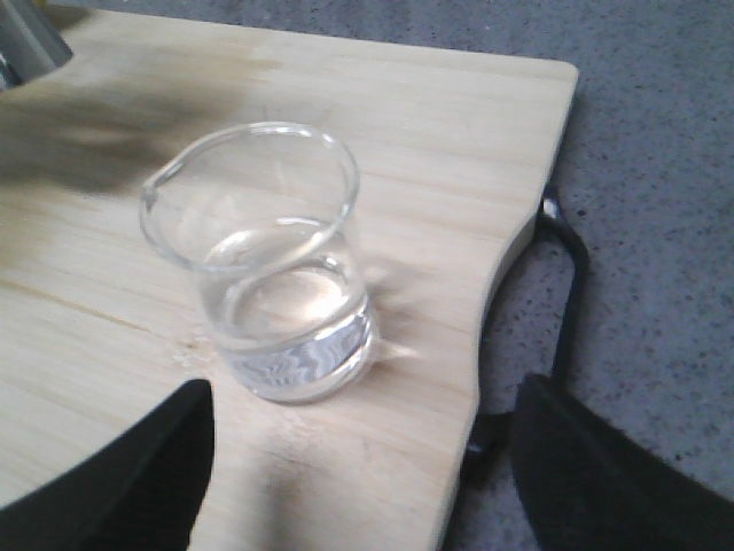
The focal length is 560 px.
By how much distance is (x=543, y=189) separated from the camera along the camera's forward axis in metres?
0.202

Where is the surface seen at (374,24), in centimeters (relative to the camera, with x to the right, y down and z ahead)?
(0.2, -14.3, 33.8)

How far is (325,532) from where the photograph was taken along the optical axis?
128 millimetres

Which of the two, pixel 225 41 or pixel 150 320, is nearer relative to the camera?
pixel 150 320

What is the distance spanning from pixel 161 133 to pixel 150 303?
99 mm

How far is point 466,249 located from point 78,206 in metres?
0.148

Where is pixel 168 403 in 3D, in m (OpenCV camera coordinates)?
(-0.036, 0.025, 0.100)

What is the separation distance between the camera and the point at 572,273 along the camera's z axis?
19.6 centimetres

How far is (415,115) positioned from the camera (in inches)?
9.40

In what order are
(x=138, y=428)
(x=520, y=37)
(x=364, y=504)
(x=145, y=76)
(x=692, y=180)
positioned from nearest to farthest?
(x=138, y=428) < (x=364, y=504) < (x=692, y=180) < (x=145, y=76) < (x=520, y=37)

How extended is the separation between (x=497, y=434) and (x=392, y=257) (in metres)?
0.065

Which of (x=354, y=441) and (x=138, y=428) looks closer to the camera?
(x=138, y=428)

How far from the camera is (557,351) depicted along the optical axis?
6.41 inches

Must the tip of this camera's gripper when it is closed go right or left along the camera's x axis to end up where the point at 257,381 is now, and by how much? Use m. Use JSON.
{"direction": "left", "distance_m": 0.031}

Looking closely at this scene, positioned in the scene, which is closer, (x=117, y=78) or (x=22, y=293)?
(x=22, y=293)

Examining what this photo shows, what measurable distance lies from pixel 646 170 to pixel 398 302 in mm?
129

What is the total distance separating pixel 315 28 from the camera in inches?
13.46

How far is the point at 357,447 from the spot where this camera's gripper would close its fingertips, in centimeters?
2.8

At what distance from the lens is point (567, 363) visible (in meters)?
0.161

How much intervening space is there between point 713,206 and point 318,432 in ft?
0.562

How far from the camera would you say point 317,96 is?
10.05 inches

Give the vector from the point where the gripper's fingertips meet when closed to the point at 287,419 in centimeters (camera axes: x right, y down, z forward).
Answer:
(-2.3, 0.9, 3.0)

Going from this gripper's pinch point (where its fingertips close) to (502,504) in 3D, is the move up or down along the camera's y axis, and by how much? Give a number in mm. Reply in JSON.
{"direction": "down", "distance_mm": 31}

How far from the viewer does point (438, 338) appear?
0.530 feet

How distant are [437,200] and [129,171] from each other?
12.6cm

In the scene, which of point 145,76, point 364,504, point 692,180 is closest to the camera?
point 364,504

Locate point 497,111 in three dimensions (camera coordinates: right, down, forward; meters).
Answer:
(0.053, -0.063, 0.235)
